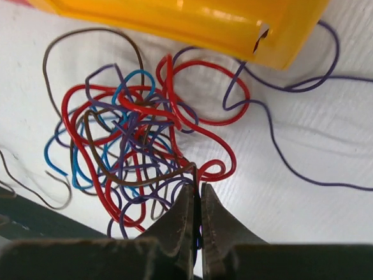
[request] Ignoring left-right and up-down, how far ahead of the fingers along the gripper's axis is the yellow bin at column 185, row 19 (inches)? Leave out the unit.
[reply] 1.0
